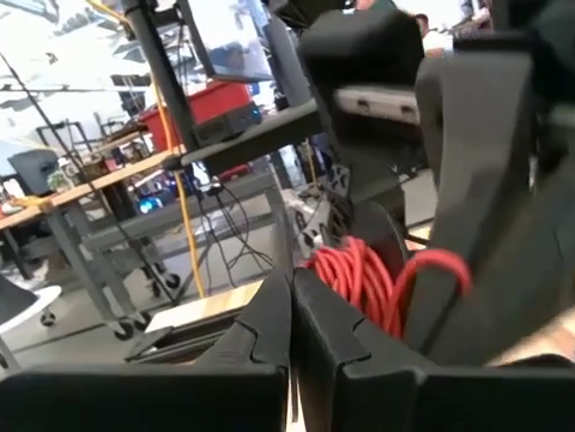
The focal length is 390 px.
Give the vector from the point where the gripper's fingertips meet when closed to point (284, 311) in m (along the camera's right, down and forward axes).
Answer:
(-0.002, -0.001, -0.032)

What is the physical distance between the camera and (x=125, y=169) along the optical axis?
1.973 metres

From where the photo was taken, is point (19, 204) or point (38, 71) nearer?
point (19, 204)

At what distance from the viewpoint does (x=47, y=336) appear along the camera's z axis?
2.837 meters

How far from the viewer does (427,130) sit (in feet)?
0.406

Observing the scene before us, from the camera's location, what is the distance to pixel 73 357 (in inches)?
92.23

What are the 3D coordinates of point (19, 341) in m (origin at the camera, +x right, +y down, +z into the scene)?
(-2.177, 1.019, 2.949)

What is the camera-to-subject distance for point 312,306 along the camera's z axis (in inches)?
3.17

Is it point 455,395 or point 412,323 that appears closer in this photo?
point 455,395

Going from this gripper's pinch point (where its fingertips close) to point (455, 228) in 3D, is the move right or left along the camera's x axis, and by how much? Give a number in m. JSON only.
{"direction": "right", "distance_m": 0.039}

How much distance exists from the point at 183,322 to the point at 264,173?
55.67 inches

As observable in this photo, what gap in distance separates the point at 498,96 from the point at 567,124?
2.5cm

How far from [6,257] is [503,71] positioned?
389.6cm

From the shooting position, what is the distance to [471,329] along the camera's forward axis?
0.087 metres

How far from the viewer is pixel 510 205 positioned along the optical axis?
9.7 cm

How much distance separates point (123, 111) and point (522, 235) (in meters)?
5.099

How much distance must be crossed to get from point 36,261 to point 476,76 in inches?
145.27

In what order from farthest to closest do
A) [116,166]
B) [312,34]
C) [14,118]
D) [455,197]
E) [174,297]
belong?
[14,118], [174,297], [116,166], [312,34], [455,197]

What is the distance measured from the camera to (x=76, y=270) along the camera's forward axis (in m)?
2.251

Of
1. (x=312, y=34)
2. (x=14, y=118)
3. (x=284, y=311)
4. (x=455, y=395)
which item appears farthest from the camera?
(x=14, y=118)

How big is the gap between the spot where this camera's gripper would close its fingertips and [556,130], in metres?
0.085

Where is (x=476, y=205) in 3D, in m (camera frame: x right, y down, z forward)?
(0.045, -0.002, 0.096)

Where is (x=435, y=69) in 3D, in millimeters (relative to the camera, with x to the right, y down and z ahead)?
(41, -41, 112)

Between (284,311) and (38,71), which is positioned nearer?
(284,311)

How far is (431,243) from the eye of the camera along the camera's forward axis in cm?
9.9

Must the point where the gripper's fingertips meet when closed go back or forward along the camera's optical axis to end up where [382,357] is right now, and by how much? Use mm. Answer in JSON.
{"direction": "back", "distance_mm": 48}

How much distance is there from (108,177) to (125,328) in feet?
3.224
